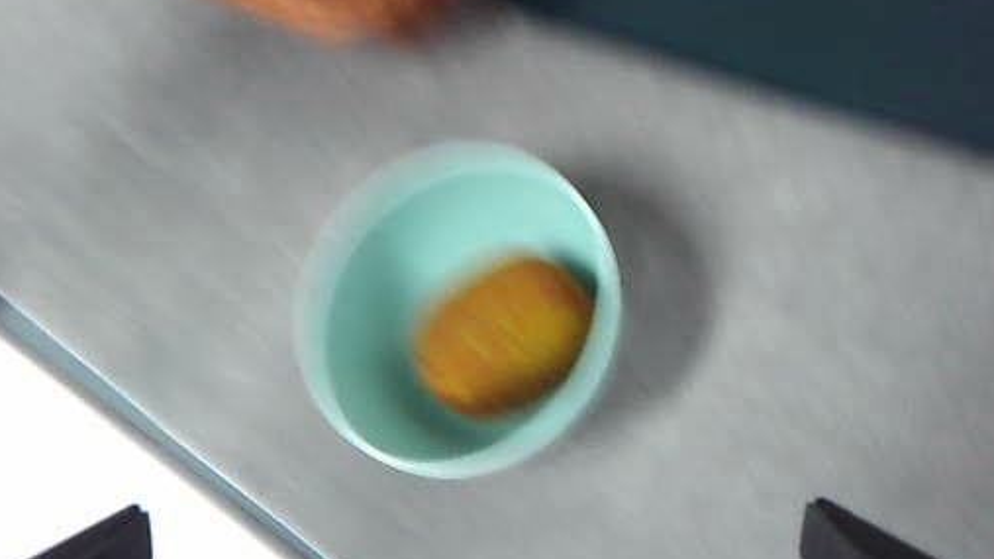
To fit around the yellowish fruit, the fingers should spread 2.6 in.
The actual distance between the yellowish fruit at (504, 332) and the bowl at (359, 310) is close to 2.6 in.
The bowl sits 13.6 in from the camera.
